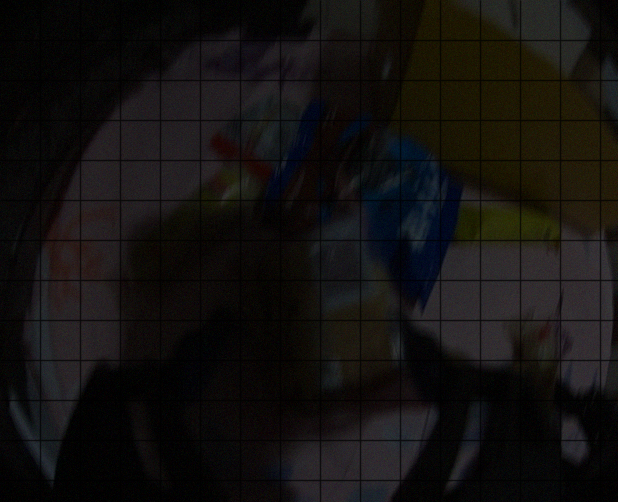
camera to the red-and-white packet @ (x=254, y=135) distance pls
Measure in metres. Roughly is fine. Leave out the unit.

0.13

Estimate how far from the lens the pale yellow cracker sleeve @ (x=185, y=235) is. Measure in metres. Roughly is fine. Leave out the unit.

0.11

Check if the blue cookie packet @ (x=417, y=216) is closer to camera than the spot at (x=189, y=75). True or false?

True.

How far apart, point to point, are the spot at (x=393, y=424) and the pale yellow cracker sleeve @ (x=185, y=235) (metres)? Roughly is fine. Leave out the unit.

0.15

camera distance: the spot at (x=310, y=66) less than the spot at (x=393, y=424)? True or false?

False.

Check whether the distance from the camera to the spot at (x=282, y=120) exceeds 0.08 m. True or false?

True.

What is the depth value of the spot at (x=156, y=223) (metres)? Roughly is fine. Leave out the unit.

0.14

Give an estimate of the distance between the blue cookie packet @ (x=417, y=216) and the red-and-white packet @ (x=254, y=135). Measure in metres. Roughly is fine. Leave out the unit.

0.11

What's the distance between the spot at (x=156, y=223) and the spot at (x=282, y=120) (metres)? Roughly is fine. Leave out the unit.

0.11

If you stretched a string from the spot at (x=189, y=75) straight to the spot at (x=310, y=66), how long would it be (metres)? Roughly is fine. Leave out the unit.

0.15

